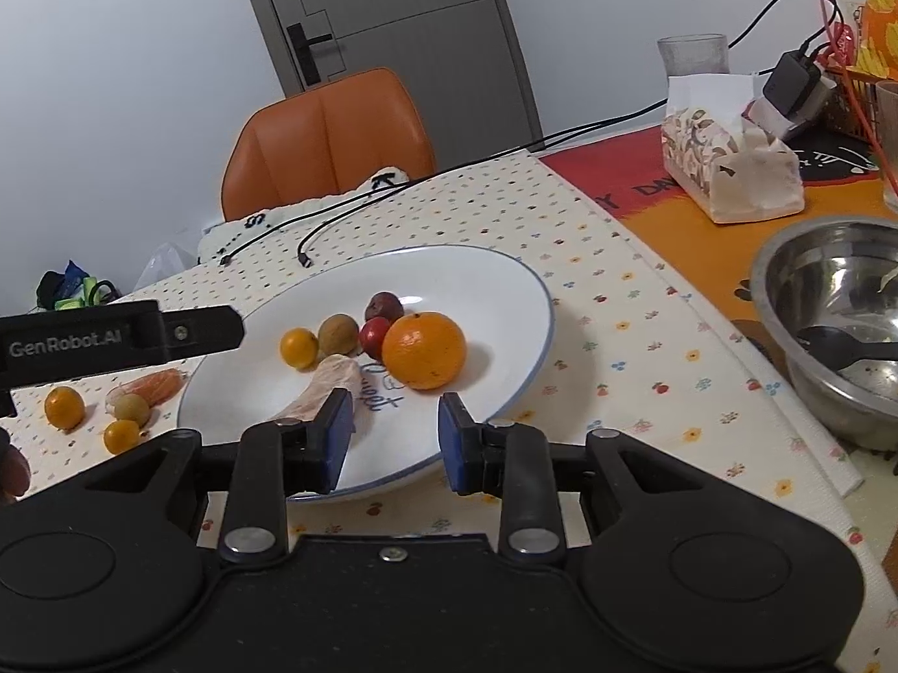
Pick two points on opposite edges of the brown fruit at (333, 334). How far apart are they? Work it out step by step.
Actual size ≈ 2.5 cm
Edges: (317, 336), (357, 333)
Size in pixels = √((357 - 317)² + (336 - 333)²) = 40 px
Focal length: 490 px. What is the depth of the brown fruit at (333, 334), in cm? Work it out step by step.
Distance = focal length · actual size / size in pixels = 490 · 2.5 / 40 = 30.6 cm
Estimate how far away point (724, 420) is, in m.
0.163
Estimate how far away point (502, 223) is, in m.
0.417
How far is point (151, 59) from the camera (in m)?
1.510
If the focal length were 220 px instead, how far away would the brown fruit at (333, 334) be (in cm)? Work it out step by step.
Distance = focal length · actual size / size in pixels = 220 · 2.5 / 40 = 13.8 cm
